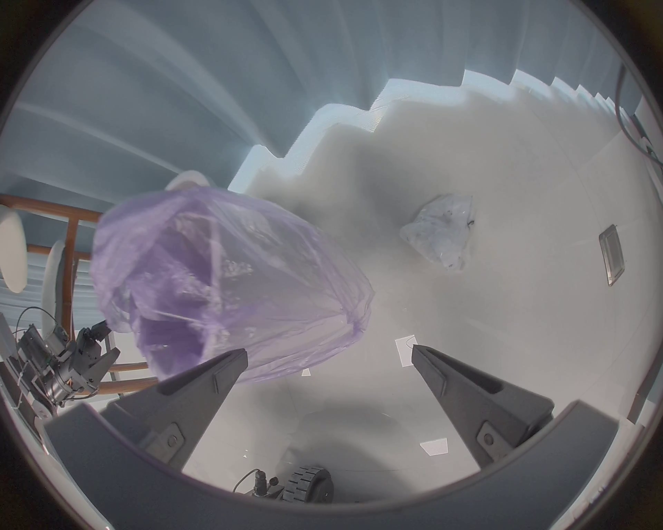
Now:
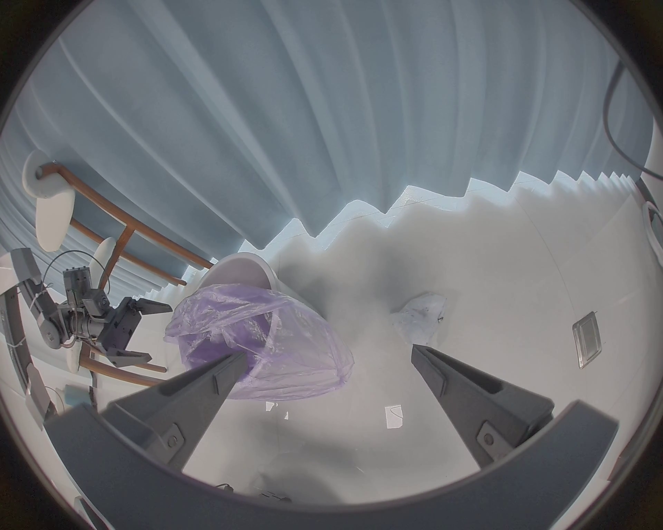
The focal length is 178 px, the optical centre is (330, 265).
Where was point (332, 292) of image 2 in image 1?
[319, 218]
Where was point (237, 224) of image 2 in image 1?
[188, 169]
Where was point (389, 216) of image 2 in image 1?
[373, 117]
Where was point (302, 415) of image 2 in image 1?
[316, 376]
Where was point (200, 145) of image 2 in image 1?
[121, 87]
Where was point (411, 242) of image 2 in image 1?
[407, 140]
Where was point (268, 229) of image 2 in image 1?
[226, 163]
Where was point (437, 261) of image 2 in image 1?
[445, 159]
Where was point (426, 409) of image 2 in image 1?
[463, 343]
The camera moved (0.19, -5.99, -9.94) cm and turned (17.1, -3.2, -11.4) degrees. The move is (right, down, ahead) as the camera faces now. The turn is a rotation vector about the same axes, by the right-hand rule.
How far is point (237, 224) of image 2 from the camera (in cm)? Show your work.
Same point in image 1: (188, 169)
Lens distortion: too large to triangulate
Depth: about 47.9 cm
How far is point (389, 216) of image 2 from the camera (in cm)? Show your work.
Same point in image 1: (373, 117)
Lens distortion: too large to triangulate
Depth: about 52.0 cm
